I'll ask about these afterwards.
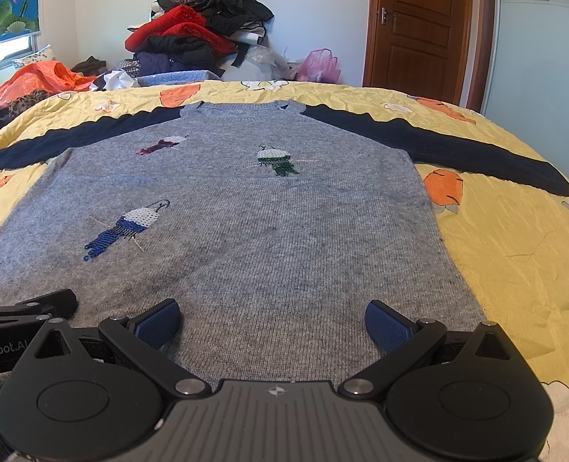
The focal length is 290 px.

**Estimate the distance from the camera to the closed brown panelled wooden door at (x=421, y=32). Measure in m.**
roughly 1.631 m

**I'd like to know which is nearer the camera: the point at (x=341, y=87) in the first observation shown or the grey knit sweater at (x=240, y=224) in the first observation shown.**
the grey knit sweater at (x=240, y=224) in the first observation shown

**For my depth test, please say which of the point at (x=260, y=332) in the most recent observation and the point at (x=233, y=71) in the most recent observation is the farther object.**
the point at (x=233, y=71) in the most recent observation

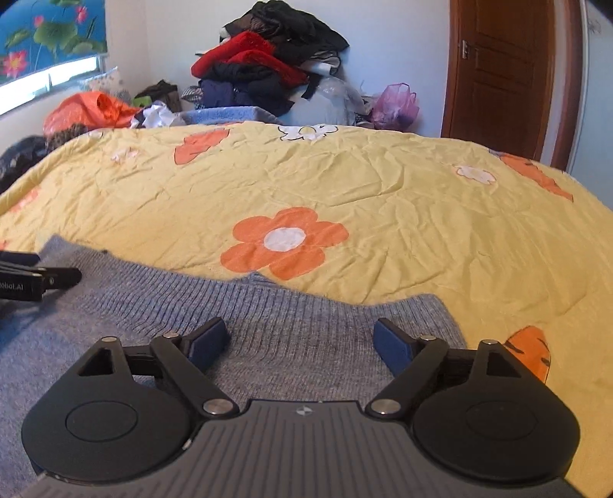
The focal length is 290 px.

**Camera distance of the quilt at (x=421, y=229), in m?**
roughly 0.230 m

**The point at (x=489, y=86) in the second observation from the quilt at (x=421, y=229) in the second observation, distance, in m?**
roughly 2.093 m

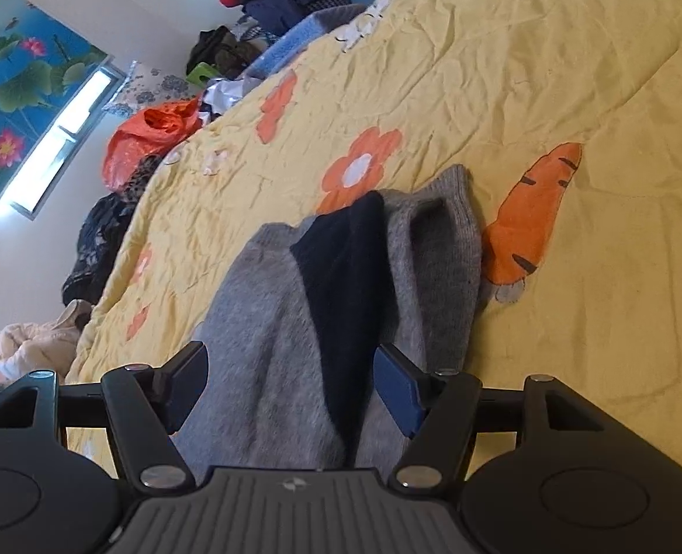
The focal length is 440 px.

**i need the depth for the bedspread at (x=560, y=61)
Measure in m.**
roughly 0.233 m

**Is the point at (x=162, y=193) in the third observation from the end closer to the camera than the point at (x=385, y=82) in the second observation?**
yes

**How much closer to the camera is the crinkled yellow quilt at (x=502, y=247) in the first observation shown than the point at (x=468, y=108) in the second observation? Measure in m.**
1.390 m

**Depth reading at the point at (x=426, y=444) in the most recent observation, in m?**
roughly 0.069 m

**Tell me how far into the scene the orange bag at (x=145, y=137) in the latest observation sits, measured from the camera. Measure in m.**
roughly 1.043 m

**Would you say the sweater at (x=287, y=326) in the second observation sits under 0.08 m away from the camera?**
no

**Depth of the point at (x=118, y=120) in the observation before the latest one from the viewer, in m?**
roughly 0.689 m

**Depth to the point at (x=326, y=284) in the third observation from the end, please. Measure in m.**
roughly 0.177 m

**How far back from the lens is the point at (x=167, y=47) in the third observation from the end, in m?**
roughly 1.287 m

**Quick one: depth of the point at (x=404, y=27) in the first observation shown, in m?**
roughly 1.633 m

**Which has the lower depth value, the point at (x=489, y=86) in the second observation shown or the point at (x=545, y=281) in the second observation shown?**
the point at (x=545, y=281) in the second observation shown

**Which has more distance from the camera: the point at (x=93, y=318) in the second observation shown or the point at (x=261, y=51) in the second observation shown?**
the point at (x=261, y=51) in the second observation shown

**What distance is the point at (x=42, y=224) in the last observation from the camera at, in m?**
roughly 1.934 m

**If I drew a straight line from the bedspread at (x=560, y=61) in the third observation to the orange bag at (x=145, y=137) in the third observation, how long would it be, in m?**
roughly 1.074 m

